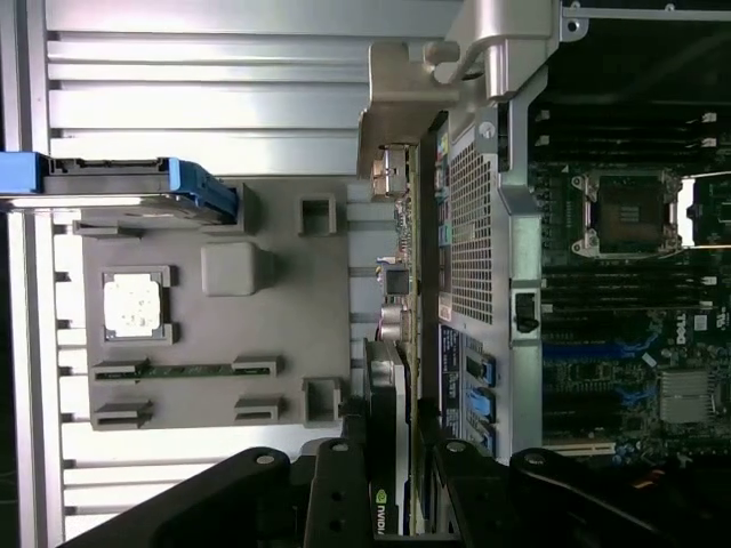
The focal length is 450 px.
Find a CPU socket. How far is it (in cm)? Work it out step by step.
Position in the image: (631, 206)
Edges: (583, 214), (676, 214)
Span in the image = 676 - 583 = 93 px
Physical span ≈ 8.1 cm
Depth = focal length × physical span / span in the image = 450 × 8.1 / 93 = 39.2 cm
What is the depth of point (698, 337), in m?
0.390
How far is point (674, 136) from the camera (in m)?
0.380
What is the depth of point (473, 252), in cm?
28.4
